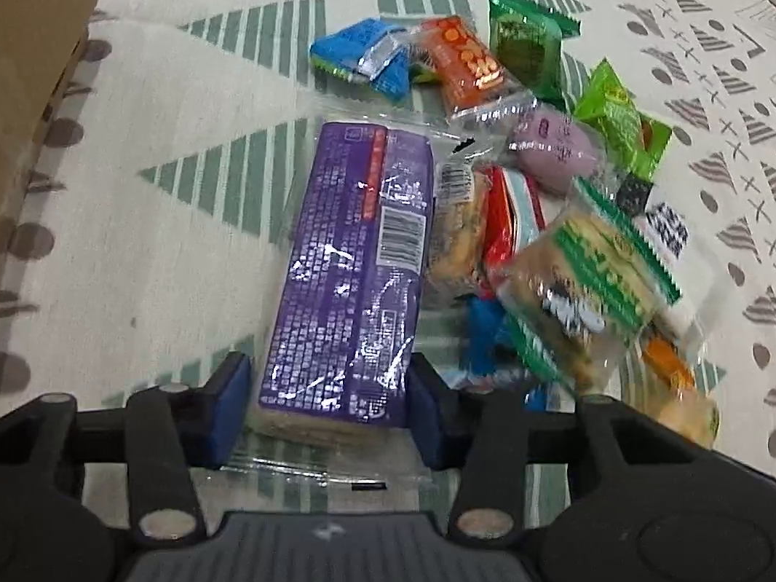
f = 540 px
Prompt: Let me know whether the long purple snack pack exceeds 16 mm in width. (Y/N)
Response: Y

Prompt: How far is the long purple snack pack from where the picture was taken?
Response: approx. 138 mm

